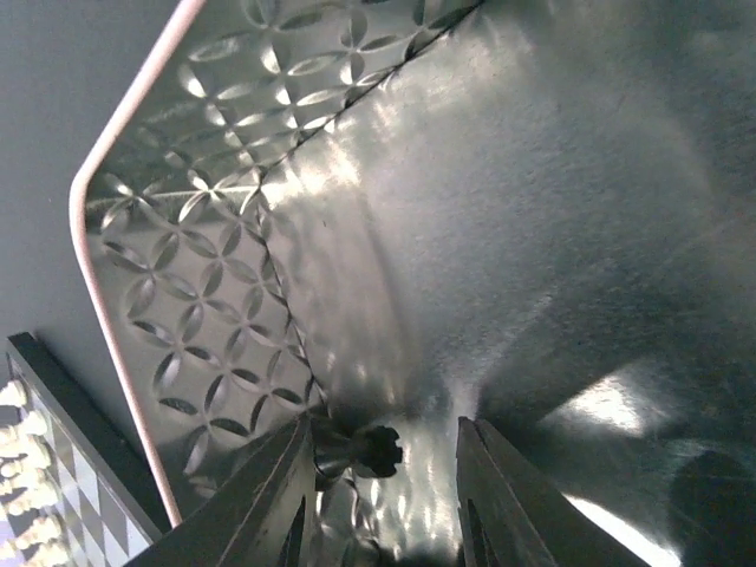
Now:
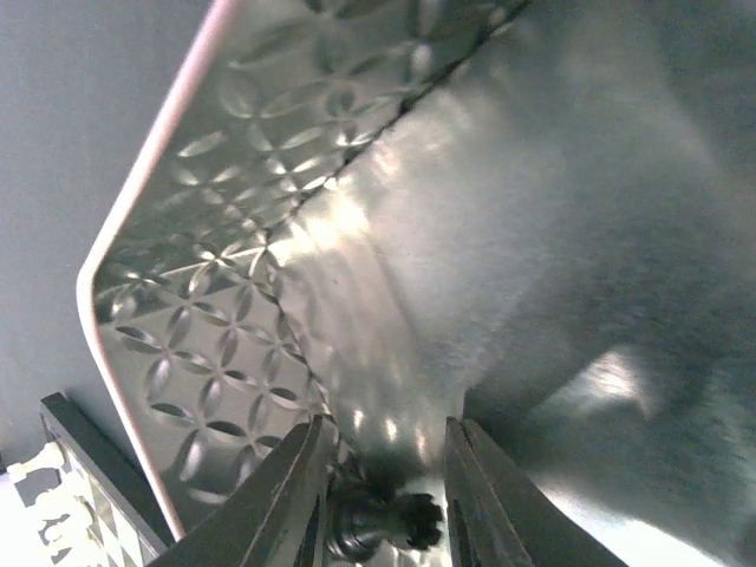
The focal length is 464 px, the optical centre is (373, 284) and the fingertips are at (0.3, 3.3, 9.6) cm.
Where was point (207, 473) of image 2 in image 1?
[183, 393]
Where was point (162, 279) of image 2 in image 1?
[154, 201]
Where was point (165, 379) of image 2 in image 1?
[148, 299]
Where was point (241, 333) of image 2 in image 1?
[226, 267]
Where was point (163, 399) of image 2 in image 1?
[144, 317]
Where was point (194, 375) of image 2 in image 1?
[176, 299]
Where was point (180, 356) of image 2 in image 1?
[164, 279]
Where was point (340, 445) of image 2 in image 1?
[311, 387]
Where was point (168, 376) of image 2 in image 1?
[151, 296]
